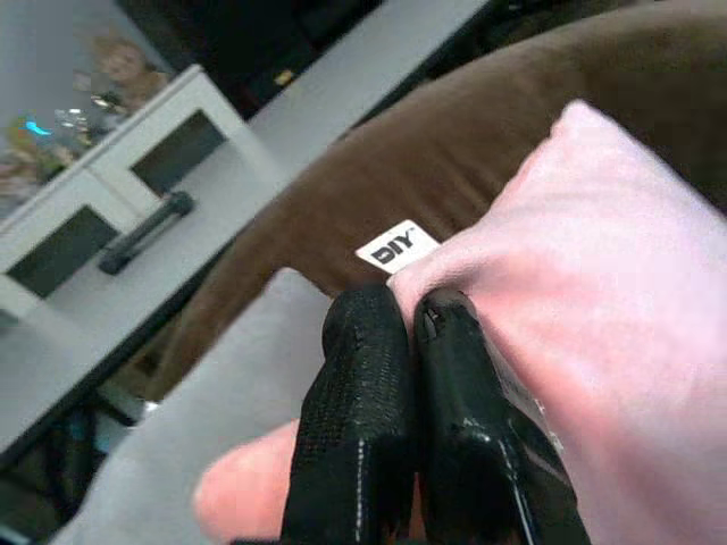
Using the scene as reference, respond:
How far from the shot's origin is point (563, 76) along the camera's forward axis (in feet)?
1.578

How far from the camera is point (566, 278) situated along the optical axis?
0.333 feet

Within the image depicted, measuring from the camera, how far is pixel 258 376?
355 millimetres

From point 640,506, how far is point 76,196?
4.186ft

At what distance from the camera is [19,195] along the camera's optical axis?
1179 millimetres

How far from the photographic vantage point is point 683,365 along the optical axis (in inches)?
3.49

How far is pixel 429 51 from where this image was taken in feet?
2.368

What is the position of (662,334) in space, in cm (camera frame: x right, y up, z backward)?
(5.9, -1.2, -9.2)

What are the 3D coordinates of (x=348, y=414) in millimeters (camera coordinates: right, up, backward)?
(-2, -19, -60)

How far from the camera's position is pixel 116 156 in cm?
111.8

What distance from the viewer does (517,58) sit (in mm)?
514

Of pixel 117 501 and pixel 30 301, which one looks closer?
pixel 117 501

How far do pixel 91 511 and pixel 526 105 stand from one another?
1.721 ft

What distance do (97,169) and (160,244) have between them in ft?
1.210

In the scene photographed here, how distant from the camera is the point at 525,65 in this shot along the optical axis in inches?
19.78

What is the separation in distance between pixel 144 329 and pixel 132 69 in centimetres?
93.8

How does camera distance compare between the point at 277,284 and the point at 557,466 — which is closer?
the point at 557,466

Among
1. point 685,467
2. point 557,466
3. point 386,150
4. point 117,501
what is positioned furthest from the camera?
point 386,150

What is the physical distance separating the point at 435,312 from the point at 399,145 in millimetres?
472

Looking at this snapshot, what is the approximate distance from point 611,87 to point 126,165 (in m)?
1.073

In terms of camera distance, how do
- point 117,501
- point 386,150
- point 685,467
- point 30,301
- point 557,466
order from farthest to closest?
point 30,301 → point 386,150 → point 117,501 → point 685,467 → point 557,466

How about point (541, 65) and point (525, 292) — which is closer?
point (525, 292)

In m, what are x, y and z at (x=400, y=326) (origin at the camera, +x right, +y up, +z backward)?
(0.006, -0.009, -0.079)
